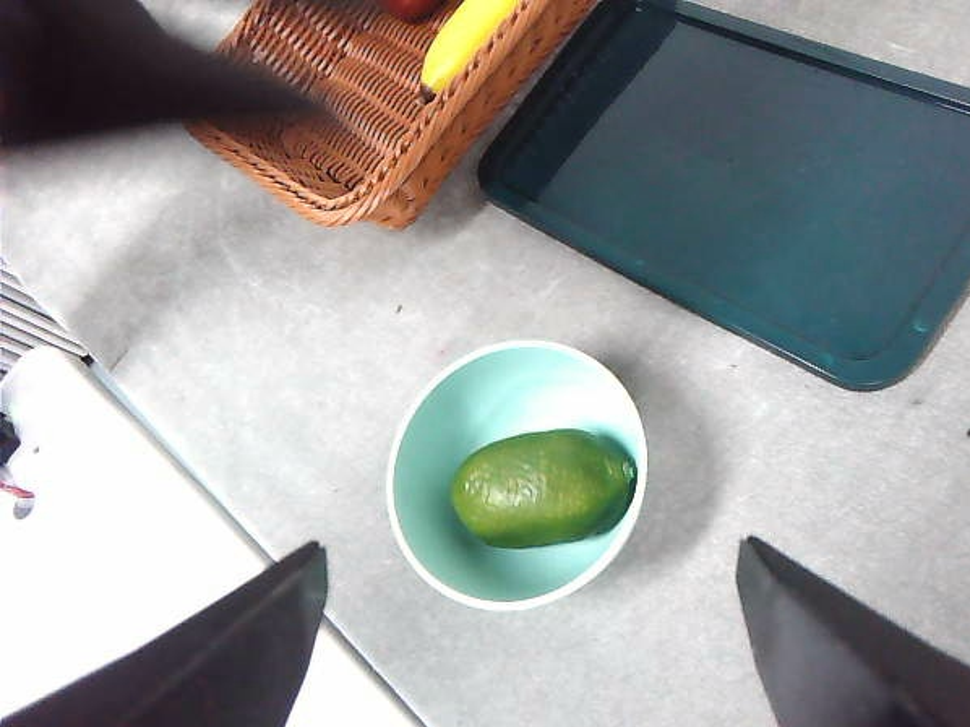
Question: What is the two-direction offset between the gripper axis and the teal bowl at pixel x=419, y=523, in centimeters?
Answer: 5.2 cm left, 10.5 cm down

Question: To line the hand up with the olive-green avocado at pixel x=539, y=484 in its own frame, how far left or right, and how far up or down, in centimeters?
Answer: 0.3 cm right, 8.0 cm down

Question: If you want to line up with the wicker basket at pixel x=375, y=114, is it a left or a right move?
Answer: Left

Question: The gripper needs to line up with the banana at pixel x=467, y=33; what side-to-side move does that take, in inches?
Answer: 1.4 in left

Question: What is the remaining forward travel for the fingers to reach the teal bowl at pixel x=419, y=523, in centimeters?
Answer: 18.2 cm

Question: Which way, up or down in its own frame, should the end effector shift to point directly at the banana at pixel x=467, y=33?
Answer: Up

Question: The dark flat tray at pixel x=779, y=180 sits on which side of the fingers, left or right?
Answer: Right

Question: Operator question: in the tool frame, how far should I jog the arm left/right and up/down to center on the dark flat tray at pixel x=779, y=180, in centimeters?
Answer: 12.7 cm right, 3.4 cm up

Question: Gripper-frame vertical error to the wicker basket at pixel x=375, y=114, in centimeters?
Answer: 6.5 cm up

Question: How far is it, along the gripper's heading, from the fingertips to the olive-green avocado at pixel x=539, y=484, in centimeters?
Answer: 17.3 cm

